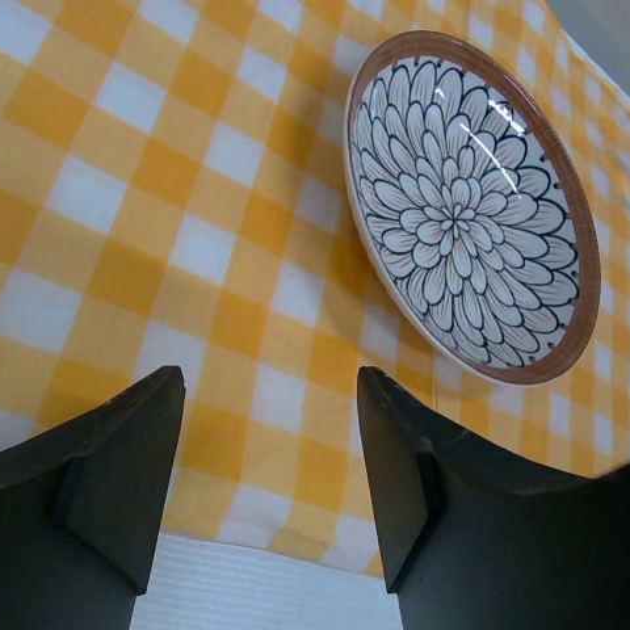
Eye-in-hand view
Which direction, left or right, would you tug the flower-patterned plate located at column 467, row 197 to get it farther from the middle of the image?
Right
Is a right pan the correct fix for the flower-patterned plate located at column 467, row 197 being off-centre?
Yes
